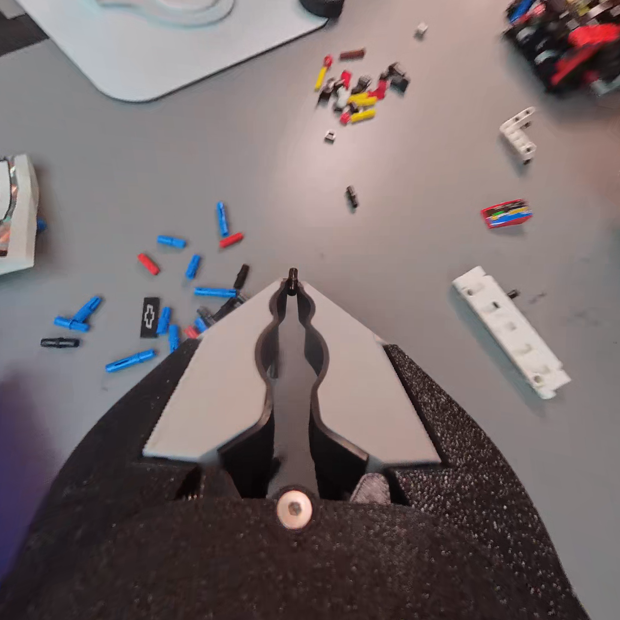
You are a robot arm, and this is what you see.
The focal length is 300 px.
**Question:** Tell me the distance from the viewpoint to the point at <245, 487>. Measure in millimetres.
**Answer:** approximately 147 millimeters

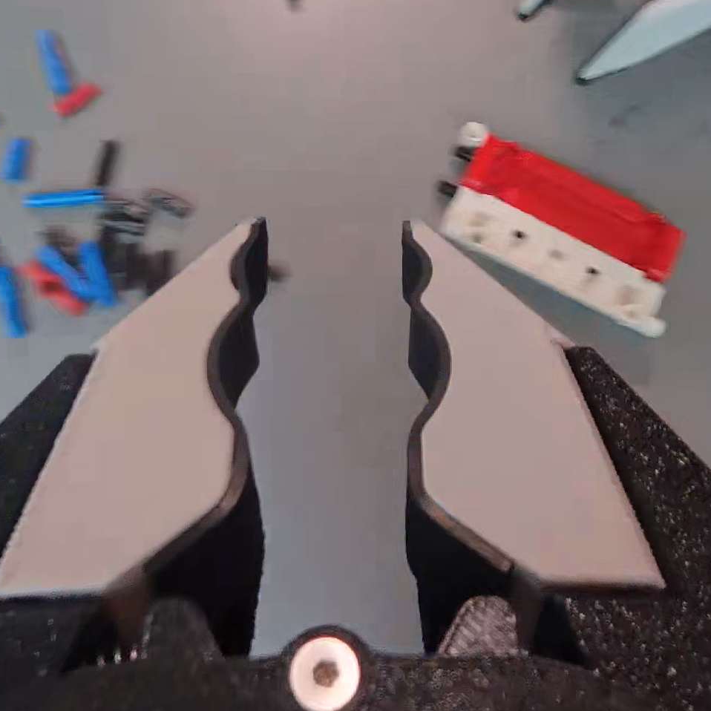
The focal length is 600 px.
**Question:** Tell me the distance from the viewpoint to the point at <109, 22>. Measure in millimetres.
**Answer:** approximately 210 millimeters

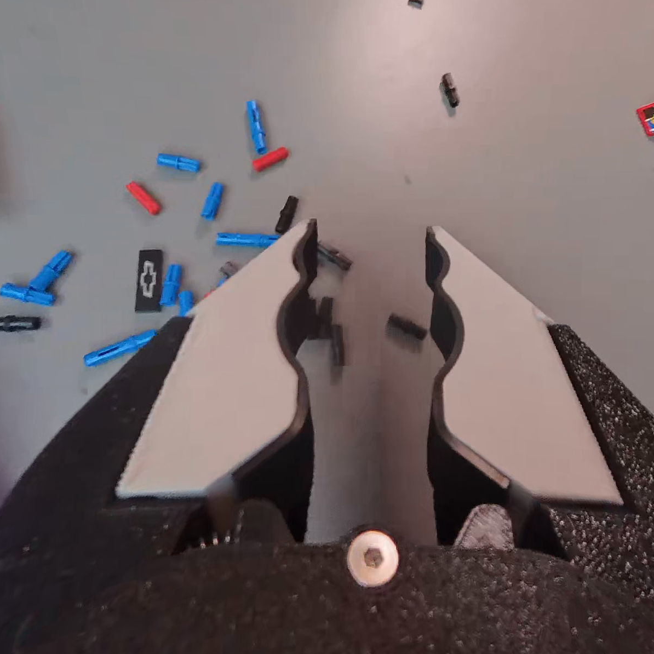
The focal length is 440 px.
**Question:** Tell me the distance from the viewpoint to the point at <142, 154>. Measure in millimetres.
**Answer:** approximately 182 millimeters

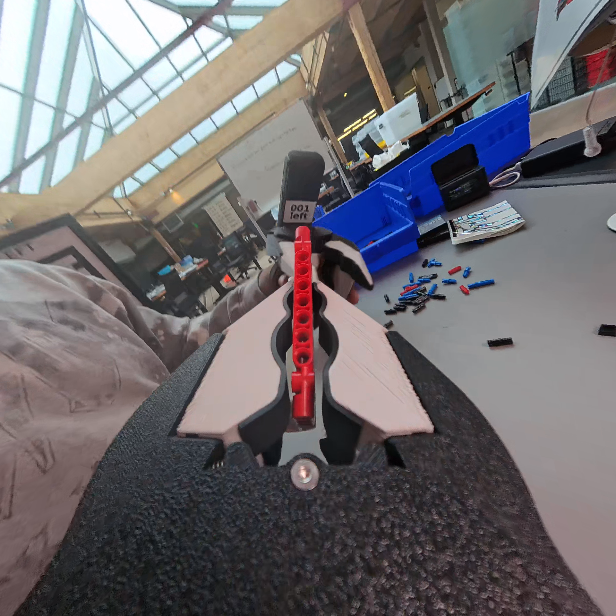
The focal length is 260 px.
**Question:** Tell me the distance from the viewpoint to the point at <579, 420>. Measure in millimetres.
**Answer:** approximately 141 millimeters

